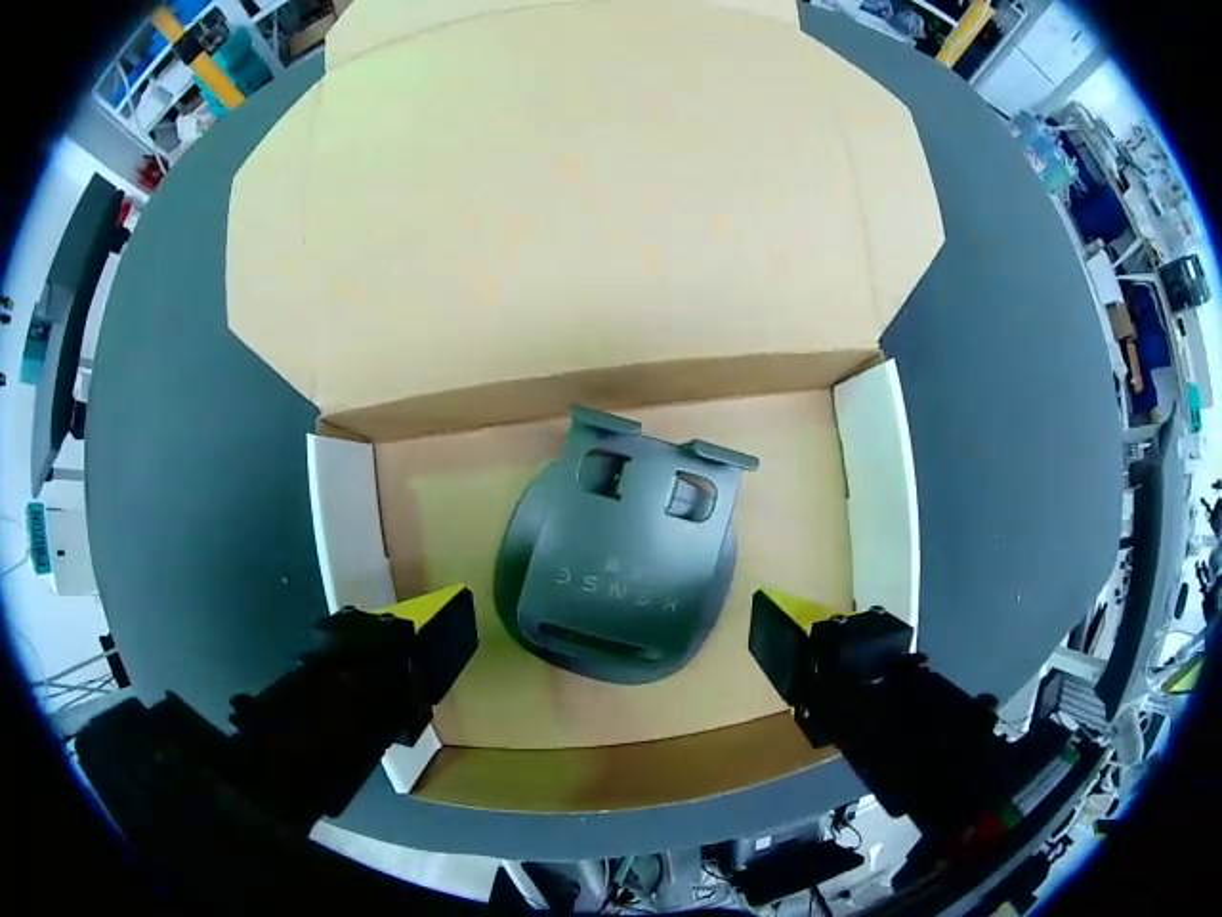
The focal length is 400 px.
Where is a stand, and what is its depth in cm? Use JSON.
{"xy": [619, 568], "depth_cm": 11.8}
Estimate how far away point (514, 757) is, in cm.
12.6
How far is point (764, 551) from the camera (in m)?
0.14
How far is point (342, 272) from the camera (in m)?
0.09
